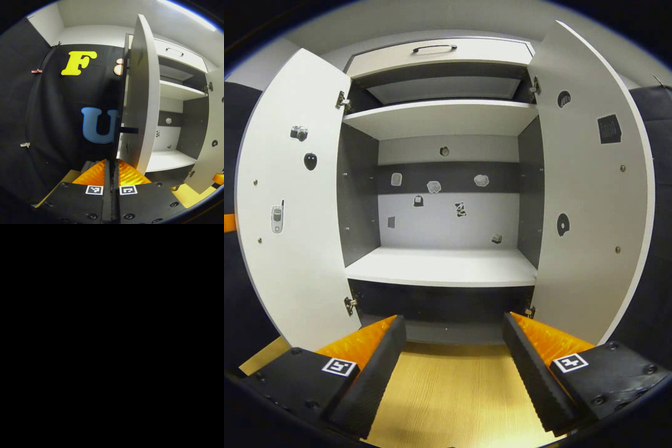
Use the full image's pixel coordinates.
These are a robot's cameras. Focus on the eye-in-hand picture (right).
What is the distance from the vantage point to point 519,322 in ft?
0.40

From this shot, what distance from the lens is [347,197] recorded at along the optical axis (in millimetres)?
481

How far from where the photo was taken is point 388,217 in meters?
0.68

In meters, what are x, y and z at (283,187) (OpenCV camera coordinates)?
(-0.289, -0.075, 0.256)

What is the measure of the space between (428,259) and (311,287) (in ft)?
1.07

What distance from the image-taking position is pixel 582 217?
23.4 cm

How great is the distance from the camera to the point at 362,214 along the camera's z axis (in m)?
0.56

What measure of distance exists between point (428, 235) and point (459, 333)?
375 millimetres

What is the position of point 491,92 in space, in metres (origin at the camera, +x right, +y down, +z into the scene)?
(0.151, -0.528, 0.542)

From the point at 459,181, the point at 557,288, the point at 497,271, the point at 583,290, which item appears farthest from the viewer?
the point at 459,181

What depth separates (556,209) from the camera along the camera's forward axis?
32.2 centimetres

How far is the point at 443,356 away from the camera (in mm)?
460

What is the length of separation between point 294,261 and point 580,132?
53.0 centimetres

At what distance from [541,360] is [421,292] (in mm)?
643

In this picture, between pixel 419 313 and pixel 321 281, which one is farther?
pixel 419 313

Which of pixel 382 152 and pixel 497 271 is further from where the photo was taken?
pixel 382 152

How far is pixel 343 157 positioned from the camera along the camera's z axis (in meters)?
0.45
